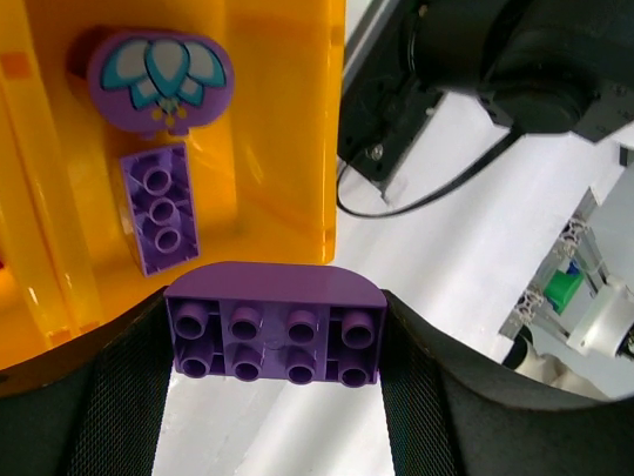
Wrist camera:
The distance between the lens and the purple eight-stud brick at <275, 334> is 12.5 cm.
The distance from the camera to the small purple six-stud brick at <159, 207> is 21.9 cm.
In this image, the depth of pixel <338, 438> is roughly 49.8 cm.
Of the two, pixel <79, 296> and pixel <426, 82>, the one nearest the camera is pixel <79, 296>.
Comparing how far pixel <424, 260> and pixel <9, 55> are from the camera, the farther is pixel <424, 260>.
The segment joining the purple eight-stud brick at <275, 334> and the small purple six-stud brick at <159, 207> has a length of 12.2 cm.
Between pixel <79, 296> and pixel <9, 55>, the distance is 7.5 cm.
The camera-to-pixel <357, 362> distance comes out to 12.8 cm.
